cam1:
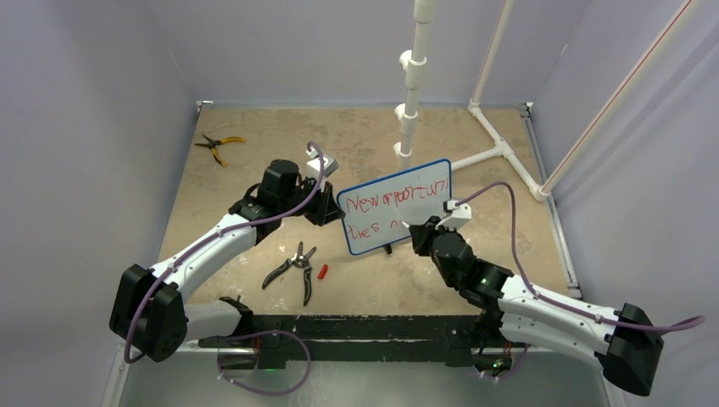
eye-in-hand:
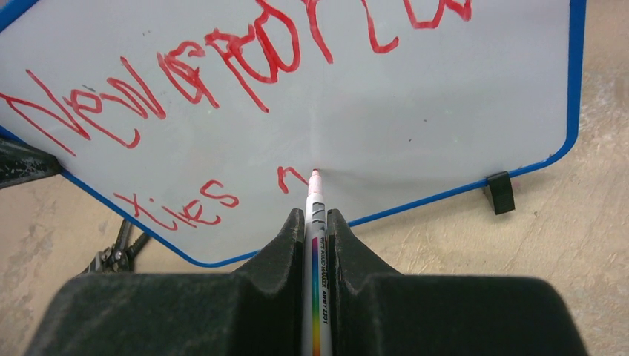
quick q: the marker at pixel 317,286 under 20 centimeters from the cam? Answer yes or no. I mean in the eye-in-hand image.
Yes
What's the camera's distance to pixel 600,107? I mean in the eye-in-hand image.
That's 21.9 centimeters.
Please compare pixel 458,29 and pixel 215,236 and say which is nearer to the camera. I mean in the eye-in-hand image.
Closer: pixel 458,29
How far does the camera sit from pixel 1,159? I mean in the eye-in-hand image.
Roughly 18.3 centimeters from the viewpoint.
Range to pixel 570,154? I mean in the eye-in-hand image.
The depth is 21.8 centimeters.
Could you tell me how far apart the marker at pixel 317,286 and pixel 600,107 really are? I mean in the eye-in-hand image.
approx 24.1 centimeters
